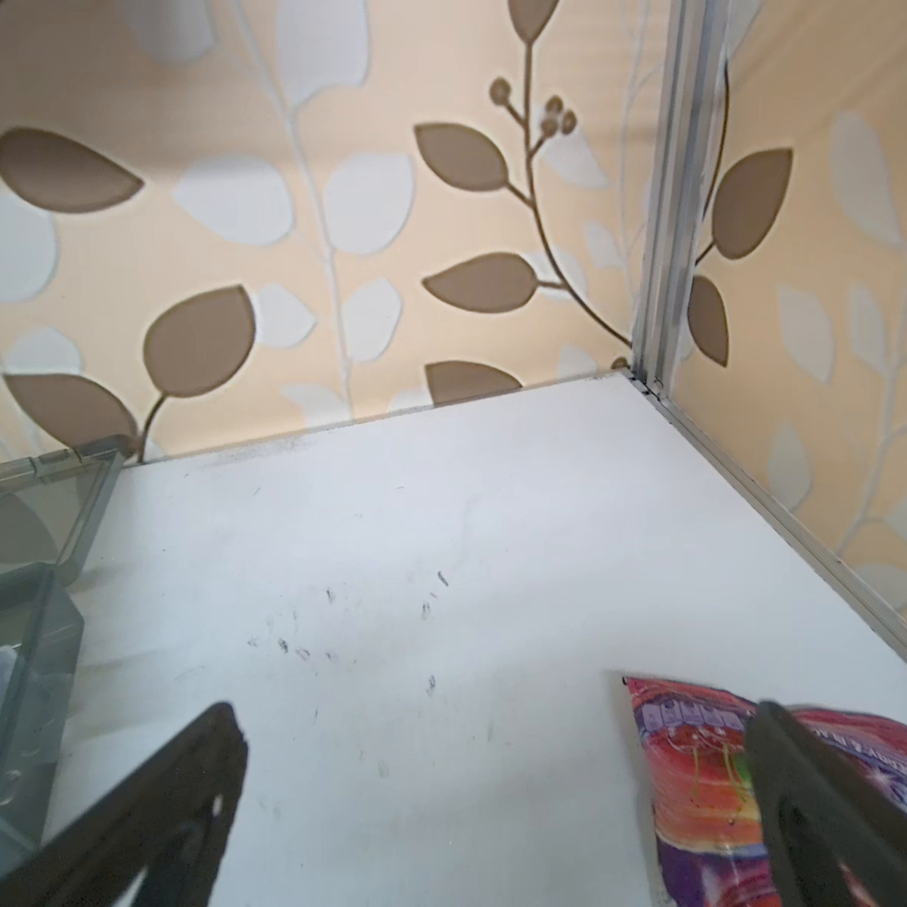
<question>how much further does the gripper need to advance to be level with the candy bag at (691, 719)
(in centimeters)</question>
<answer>8.1 cm</answer>
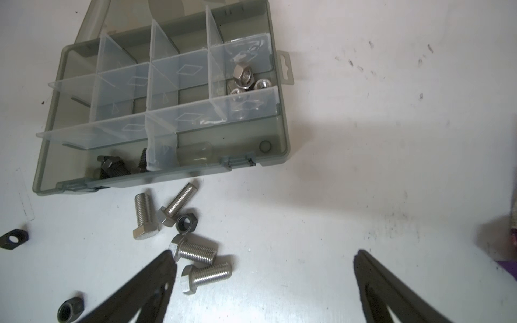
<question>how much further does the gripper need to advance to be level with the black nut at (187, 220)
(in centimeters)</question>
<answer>10.6 cm</answer>
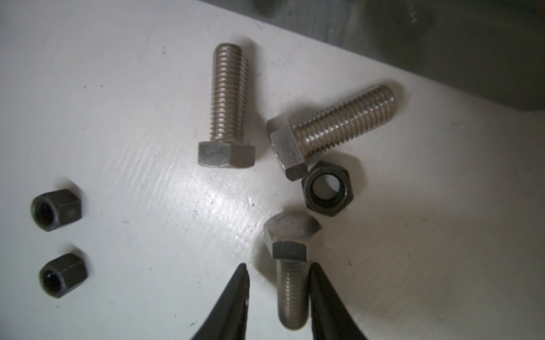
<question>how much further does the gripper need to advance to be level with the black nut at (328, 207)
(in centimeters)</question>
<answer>0.6 cm</answer>
